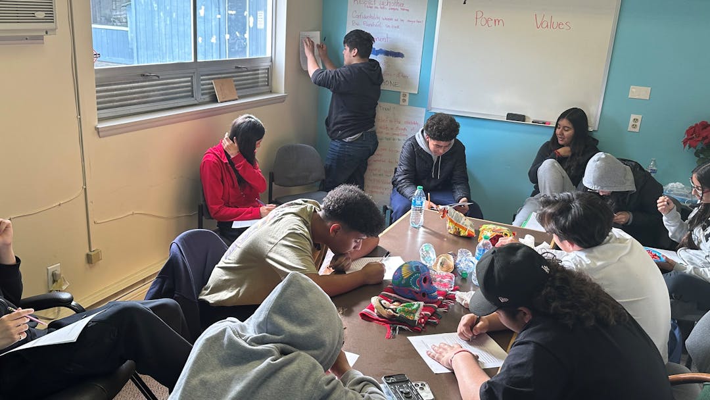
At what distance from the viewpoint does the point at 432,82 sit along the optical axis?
4.50 meters

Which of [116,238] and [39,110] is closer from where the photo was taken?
[39,110]

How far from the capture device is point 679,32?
12.6 ft

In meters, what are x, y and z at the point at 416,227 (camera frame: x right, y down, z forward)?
(0.31, 0.14, 2.85)

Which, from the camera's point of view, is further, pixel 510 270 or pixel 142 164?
pixel 142 164

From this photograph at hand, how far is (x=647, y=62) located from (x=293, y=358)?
3784mm

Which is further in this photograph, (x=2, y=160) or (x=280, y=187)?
(x=280, y=187)

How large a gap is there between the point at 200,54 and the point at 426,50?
180 centimetres

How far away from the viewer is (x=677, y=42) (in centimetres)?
386

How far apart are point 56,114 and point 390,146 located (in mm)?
2754

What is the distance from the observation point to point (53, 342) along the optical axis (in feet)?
5.42

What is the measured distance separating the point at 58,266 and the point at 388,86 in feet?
9.43

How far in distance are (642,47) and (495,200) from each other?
1535 millimetres

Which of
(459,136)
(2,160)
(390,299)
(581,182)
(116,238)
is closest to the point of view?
(390,299)

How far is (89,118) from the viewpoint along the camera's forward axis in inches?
109

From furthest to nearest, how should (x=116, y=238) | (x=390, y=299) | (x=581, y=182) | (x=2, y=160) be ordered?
1. (x=581, y=182)
2. (x=116, y=238)
3. (x=2, y=160)
4. (x=390, y=299)

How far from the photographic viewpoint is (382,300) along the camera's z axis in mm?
1946

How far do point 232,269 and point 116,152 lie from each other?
1315 mm

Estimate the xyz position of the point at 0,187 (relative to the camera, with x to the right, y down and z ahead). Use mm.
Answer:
(-1528, -55, 2398)

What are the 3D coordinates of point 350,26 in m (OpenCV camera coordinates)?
(-0.04, -1.45, 4.66)

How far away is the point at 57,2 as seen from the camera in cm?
250

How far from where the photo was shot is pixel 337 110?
14.8 feet

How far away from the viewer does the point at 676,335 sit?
238 cm
